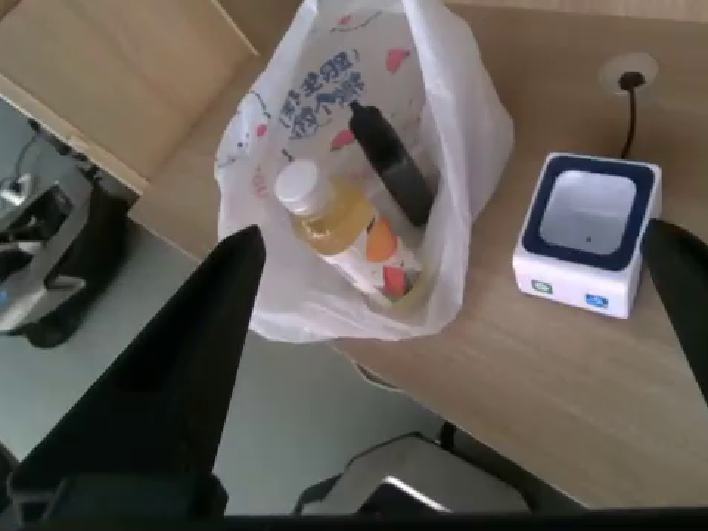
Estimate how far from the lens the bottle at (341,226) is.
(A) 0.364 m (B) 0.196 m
A
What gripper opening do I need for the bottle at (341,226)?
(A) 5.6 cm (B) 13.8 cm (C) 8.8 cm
A
